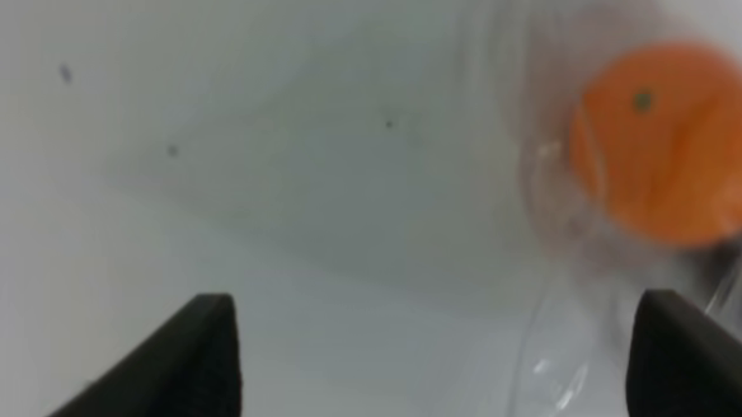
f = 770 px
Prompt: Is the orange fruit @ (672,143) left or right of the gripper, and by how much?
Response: right: 2.8 inches

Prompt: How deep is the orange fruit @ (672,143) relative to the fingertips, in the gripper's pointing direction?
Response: 4.1 inches

